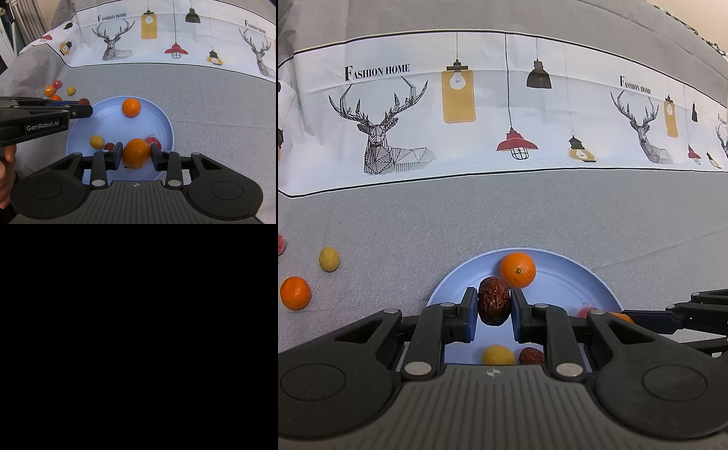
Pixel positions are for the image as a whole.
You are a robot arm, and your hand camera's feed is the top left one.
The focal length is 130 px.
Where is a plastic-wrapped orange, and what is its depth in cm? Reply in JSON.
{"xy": [136, 154], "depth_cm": 12.9}
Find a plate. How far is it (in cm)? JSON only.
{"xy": [107, 120], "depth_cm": 27.2}
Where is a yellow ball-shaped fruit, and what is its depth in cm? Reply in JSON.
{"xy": [96, 141], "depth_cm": 22.4}
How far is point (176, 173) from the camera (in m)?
0.07
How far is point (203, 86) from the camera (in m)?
0.29
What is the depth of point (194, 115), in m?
0.25
